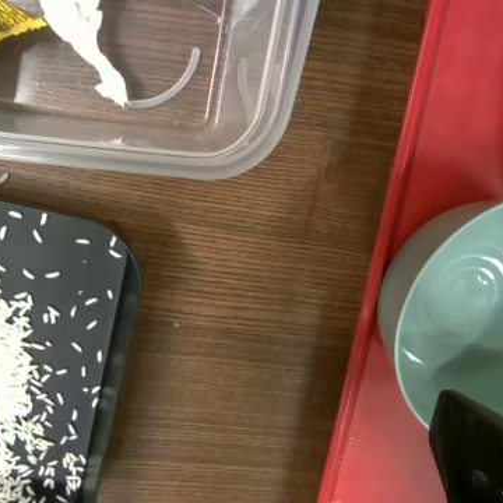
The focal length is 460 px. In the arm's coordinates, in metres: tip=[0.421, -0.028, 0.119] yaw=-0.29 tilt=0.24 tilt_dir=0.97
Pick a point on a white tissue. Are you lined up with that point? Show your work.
White tissue: at (77, 27)
Going straight down, the gripper lands at: (195, 261)
Gap right in the picture ≈ -0.048 m
Gap up in the picture ≈ 0.102 m
Picture right, in the arm's axes = (cos(yaw), sin(yaw)) = (cos(-0.29), sin(-0.29)) = (0.958, -0.286)
Picture up, in the arm's axes = (-sin(yaw), cos(yaw)) = (0.286, 0.958)
Move = gap right · picture right + gap up · picture up = -0.048 · (0.958, -0.286) + 0.102 · (0.286, 0.958) = (-0.017, 0.111) m
Goal = tip + move = (0.421, -0.028) + (-0.017, 0.111) = (0.404, 0.083) m
Distance to move = √((-0.017)² + 0.111²) = 0.112 m
Lined up (within 0.02 m)? 0.112 ≥ 0.02, so no
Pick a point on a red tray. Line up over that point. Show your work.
Red tray: at (499, 48)
Going straight down, the gripper lands at: (195, 261)
Gap right in the picture ≈ 0.139 m
Gap up in the picture ≈ 0.100 m
Picture right, in the arm's axes = (cos(yaw), sin(yaw)) = (cos(-0.29), sin(-0.29)) = (0.958, -0.286)
Picture up, in the arm's axes = (-sin(yaw), cos(yaw)) = (0.286, 0.958)
Move = gap right · picture right + gap up · picture up = 0.139 · (0.958, -0.286) + 0.100 · (0.286, 0.958) = (0.162, 0.056) m
Goal = tip + move = (0.421, -0.028) + (0.162, 0.056) = (0.583, 0.028) m
Distance to move = √(0.162² + 0.056²) = 0.171 m
Lined up before moving (within 0.02 m)? 0.171 ≥ 0.02, so no
